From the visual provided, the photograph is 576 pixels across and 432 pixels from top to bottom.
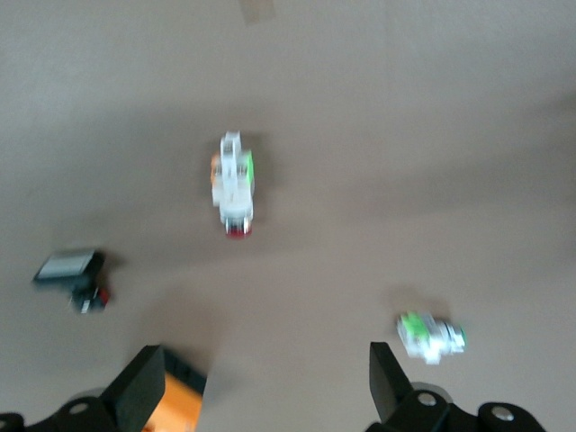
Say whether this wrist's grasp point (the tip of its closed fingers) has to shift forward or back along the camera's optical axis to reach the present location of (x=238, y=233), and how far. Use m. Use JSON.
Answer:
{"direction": "forward", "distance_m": 0.128}

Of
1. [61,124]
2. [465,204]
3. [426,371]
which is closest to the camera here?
[61,124]

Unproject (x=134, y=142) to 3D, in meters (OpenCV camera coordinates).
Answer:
(-0.130, -0.064, 0.289)

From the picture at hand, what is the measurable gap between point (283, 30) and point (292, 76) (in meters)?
0.033

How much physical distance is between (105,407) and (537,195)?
0.361m

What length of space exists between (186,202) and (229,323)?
14.2 centimetres

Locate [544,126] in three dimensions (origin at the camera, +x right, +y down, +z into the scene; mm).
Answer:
(213, -78, 290)

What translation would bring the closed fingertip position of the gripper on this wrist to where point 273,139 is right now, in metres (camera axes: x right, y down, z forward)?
(-0.004, -0.129, 0.127)

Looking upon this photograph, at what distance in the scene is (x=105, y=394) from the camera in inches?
4.56

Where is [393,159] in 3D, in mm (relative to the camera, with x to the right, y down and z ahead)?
(89, -52, 300)

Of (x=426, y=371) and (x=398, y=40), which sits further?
(x=426, y=371)

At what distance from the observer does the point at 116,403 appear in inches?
4.44

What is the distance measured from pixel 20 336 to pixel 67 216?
0.543 feet

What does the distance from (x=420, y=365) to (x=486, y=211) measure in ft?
0.646

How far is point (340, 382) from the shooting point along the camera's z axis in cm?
41.0

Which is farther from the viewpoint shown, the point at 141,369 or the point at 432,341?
the point at 432,341

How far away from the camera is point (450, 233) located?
331 mm

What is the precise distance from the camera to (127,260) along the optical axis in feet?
1.105

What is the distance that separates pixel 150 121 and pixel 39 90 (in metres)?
0.087

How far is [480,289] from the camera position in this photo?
1.175 ft

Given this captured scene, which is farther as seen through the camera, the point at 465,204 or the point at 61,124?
the point at 465,204

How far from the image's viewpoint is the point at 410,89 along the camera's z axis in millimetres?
276

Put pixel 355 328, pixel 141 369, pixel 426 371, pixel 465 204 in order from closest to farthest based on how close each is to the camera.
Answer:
pixel 141 369, pixel 465 204, pixel 355 328, pixel 426 371

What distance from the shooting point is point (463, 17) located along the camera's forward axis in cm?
25.6

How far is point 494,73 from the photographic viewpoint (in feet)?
0.893

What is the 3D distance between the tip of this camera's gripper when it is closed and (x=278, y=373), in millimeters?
265

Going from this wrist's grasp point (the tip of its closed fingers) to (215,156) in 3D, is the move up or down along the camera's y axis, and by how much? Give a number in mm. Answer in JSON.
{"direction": "up", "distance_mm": 112}
